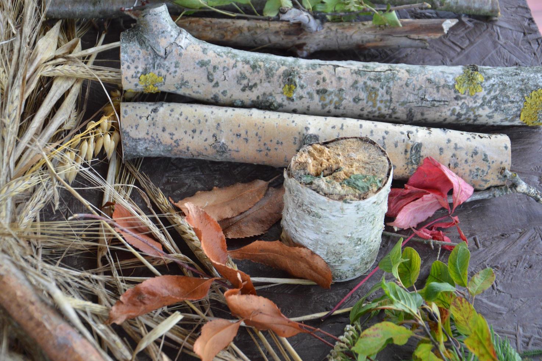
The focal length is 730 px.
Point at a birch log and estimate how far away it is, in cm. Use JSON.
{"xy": [299, 132], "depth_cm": 43.8}
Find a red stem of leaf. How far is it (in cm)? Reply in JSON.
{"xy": [374, 272], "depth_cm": 41.6}
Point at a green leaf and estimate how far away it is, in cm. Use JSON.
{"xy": [381, 337], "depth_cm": 34.1}
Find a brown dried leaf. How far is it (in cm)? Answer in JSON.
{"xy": [157, 295], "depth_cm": 36.0}
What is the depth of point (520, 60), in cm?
52.4
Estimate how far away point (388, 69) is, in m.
0.456
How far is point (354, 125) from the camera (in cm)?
44.0
